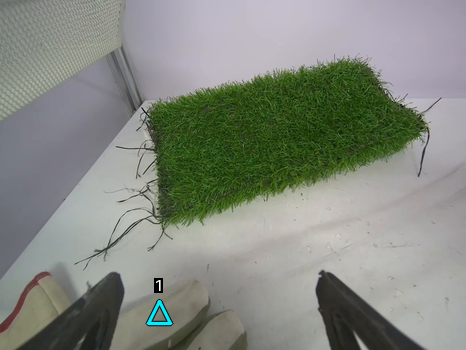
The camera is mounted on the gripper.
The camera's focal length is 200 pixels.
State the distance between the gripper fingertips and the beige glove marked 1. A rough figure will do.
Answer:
The straight-line distance between the gripper tips and the beige glove marked 1 is 8 cm.
